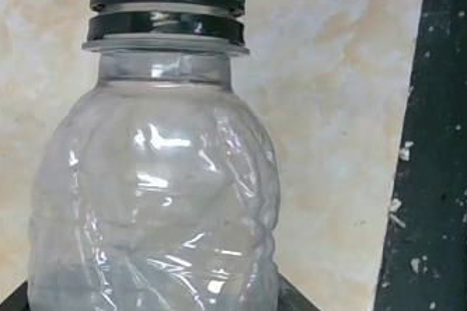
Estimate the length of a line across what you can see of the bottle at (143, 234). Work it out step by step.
Physical span: about 4.4 cm
Endpoints: (30, 233), (271, 237)
Span in the image = sqrt((271 - 30)^2 + (237 - 233)^2) = 241 px
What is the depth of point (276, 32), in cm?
33.6
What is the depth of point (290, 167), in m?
0.291
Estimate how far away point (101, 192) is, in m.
0.102
